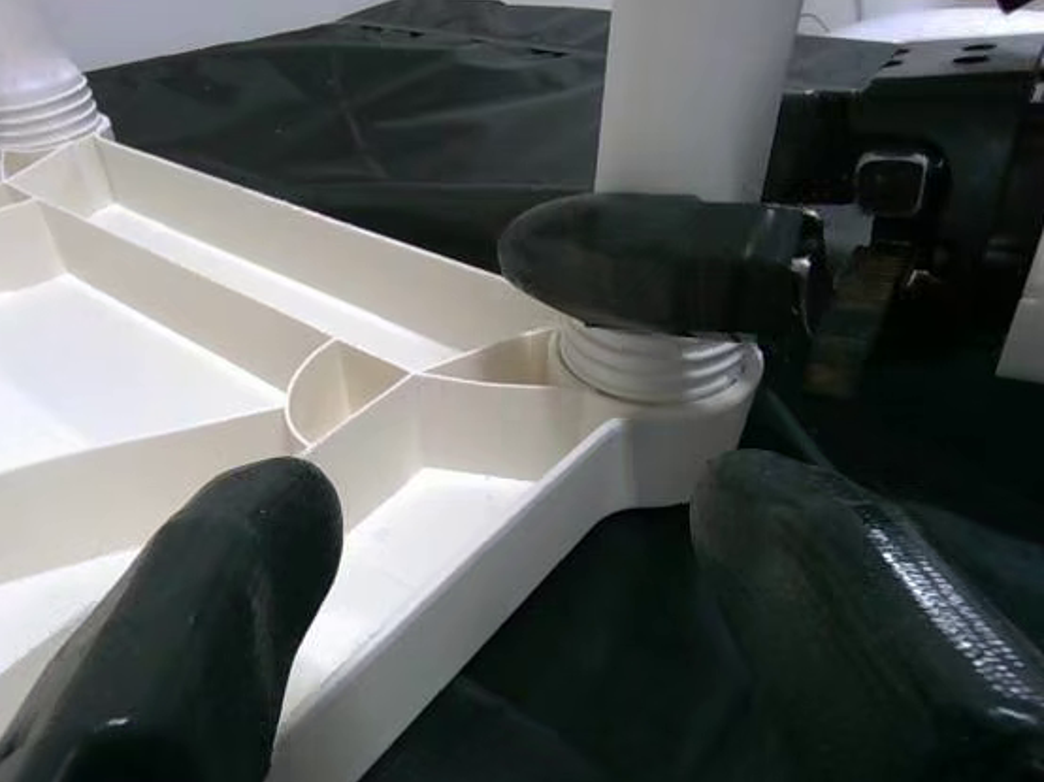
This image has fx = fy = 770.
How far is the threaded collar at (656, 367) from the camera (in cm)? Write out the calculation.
Actual span ≈ 4.1 cm
Edges: (557, 354), (738, 379)
Span in the image = √((738 − 557)² + (379 − 354)²) = 183 px
Depth = focal length × actual span / span in the image = 770 × 4.1 / 183 = 17.3 cm
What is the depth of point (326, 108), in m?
0.455
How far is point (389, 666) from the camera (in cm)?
13.3
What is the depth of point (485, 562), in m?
0.147
